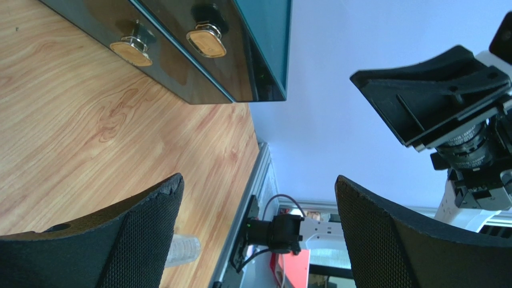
Q1. Ignoring left-right and up-down, how far ahead of the fingers along the gripper's pointing direction is the brass knob at (203, 37)? Report lengths in mm. Just the number.
A1. 126

Q2. Right or left: which way to slide the gripper toward the brass knob at (203, 37)?
A2. left

